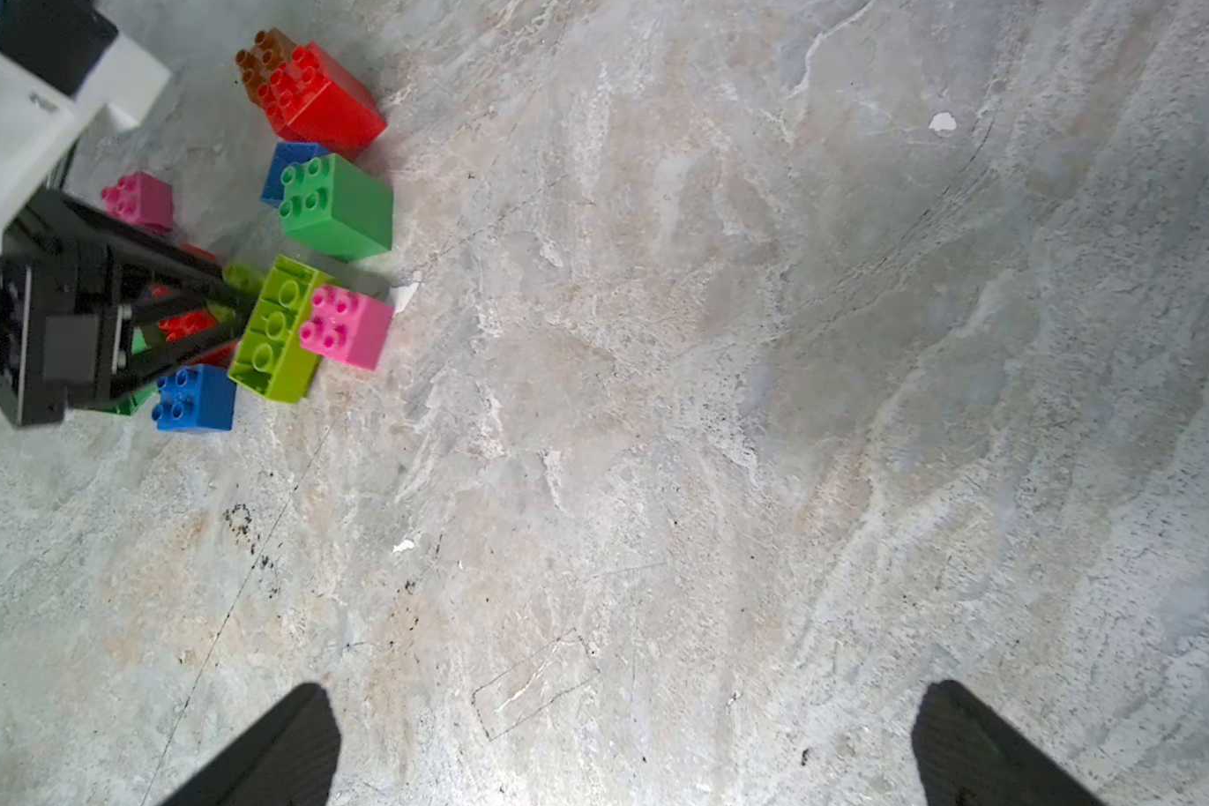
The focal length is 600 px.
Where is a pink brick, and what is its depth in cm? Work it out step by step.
Pixel: (346, 326)
Endpoints: (310, 316), (385, 339)
Apparent size = √((385 - 310)² + (339 - 316)²) = 78 px
Actual size ≈ 3.6 cm
Depth = focal length × actual size / apparent size = 600 × 3.6 / 78 = 27.7 cm
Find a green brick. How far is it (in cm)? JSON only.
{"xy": [334, 212], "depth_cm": 27.8}
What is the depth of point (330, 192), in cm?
27.9
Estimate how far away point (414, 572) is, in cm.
26.4
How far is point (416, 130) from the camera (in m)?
0.316
